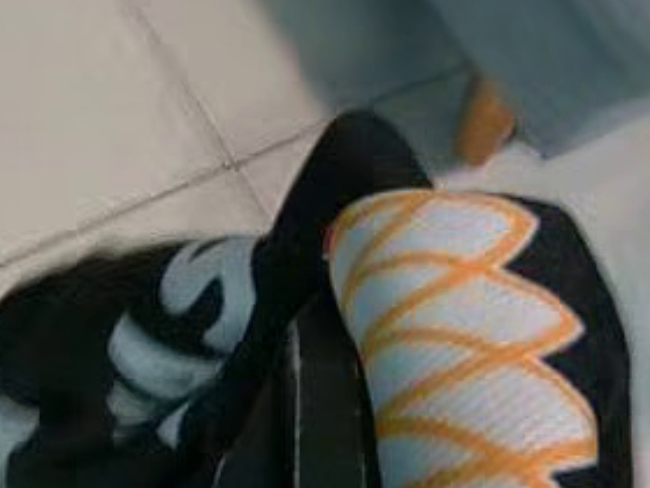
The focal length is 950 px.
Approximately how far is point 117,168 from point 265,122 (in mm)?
143

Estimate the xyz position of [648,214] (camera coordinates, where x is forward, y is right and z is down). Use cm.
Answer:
(97.9, 33.1, -3.1)

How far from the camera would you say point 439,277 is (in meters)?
0.085

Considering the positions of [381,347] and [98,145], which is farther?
[98,145]

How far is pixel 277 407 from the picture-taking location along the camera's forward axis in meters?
0.085

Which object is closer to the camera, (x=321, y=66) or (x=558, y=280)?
(x=558, y=280)

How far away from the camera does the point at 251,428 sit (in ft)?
0.284

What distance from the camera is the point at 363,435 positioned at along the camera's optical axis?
0.082 m

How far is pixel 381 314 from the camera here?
0.284 ft

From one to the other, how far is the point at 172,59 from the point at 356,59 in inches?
7.25

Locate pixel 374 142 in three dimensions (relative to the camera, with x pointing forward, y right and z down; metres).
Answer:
(0.125, 0.006, -0.013)

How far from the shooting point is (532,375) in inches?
3.04

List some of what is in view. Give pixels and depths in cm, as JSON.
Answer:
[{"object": "dark garment", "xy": [463, 359], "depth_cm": 7.9}]

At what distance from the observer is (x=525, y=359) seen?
7.8cm

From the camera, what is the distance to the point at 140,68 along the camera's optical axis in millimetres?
867

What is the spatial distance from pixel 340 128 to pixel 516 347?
60 millimetres
